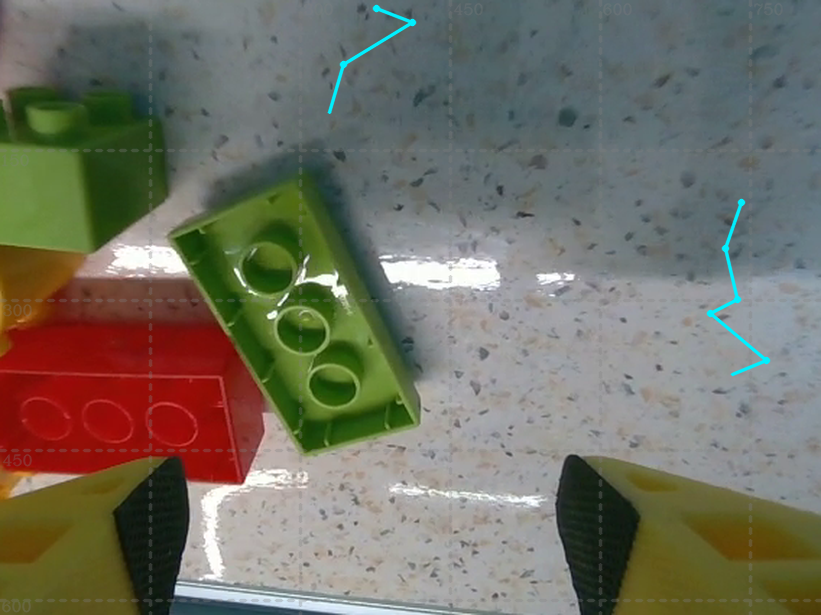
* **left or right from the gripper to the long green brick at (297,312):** left
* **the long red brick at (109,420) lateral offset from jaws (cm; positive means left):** 6.1
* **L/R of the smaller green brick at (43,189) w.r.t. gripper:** left
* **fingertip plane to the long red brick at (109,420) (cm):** 3.4
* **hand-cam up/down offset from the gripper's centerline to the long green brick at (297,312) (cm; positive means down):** -0.8
